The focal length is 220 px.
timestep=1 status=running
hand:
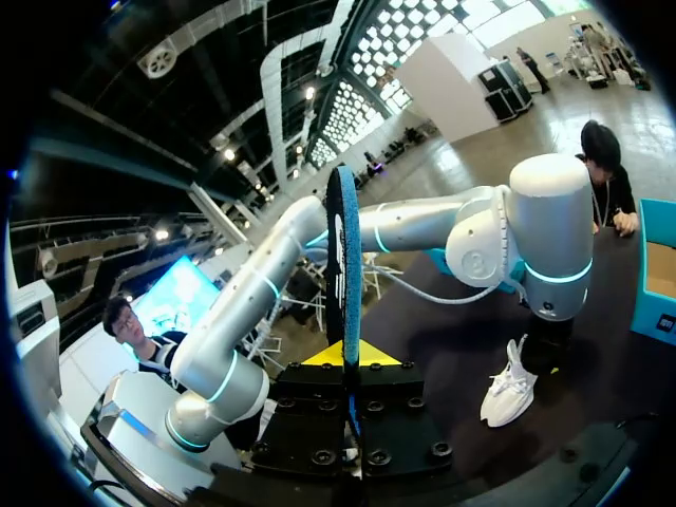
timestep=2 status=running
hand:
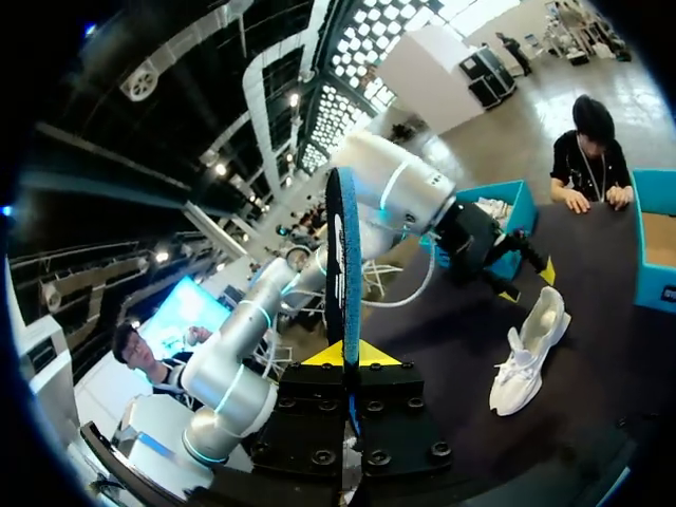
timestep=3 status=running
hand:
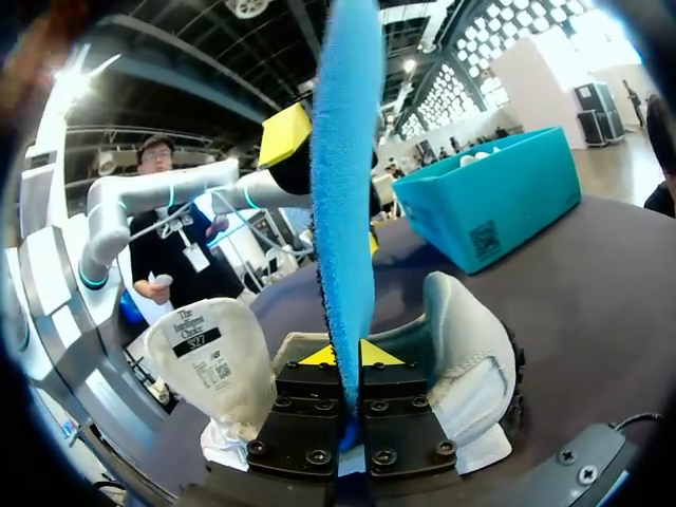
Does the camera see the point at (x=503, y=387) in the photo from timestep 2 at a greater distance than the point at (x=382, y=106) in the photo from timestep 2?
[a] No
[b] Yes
[a]
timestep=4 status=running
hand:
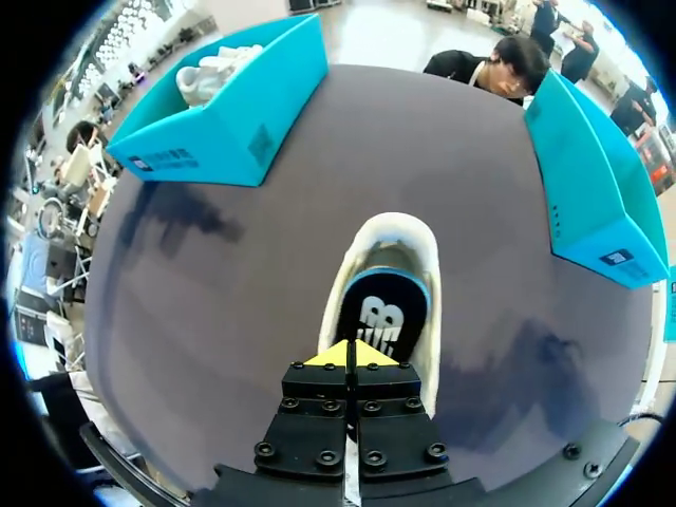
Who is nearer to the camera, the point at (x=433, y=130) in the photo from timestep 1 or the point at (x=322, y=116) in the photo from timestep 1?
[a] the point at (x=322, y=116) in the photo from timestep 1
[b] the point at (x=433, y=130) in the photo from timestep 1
[b]
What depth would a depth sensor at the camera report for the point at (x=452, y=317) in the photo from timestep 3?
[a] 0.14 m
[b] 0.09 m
[b]
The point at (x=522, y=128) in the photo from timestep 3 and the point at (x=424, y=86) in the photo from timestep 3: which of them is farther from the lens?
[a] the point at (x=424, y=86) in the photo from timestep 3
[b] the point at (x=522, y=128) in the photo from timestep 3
[a]
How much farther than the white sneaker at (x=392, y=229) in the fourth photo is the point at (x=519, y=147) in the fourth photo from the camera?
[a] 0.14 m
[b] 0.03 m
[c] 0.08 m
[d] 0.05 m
[a]
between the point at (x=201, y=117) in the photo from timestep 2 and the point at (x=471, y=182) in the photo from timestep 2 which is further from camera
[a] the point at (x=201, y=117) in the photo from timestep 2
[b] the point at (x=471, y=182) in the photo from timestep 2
[a]
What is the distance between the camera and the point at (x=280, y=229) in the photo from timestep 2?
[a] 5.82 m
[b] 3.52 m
[b]
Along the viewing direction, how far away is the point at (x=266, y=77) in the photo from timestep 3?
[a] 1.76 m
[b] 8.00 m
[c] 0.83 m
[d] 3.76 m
[d]
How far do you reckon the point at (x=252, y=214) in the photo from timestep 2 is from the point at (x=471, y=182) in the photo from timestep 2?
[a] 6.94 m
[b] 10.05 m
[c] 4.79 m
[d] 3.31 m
[a]
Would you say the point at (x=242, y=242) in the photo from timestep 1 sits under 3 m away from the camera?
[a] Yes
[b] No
[b]
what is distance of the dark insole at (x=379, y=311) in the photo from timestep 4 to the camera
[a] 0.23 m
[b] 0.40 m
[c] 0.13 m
[c]
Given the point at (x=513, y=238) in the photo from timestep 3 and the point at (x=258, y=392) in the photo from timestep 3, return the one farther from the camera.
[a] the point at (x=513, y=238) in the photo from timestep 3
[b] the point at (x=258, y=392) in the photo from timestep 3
[a]
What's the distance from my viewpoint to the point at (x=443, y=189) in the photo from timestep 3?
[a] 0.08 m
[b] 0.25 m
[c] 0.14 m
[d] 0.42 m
[b]
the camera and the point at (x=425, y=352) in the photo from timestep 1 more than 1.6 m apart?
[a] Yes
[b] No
[b]
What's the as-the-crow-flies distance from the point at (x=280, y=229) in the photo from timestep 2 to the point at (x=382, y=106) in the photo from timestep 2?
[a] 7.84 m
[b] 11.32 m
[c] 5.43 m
[c]
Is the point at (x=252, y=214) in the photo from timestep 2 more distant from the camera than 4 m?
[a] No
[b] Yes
[b]
